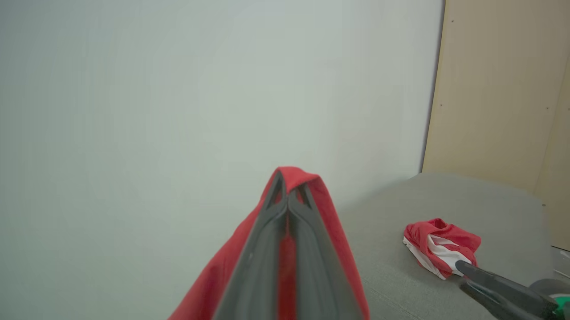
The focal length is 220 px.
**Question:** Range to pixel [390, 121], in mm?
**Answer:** Roughly 1074 millimetres.

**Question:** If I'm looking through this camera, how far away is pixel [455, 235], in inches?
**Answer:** Close to 18.4 inches.

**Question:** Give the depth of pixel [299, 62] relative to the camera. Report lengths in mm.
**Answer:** It's about 617 millimetres away.

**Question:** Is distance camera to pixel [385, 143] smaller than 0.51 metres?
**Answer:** nope

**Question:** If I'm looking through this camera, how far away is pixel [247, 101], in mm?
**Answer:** Approximately 544 millimetres.

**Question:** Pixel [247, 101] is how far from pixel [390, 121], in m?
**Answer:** 0.821 metres or so.

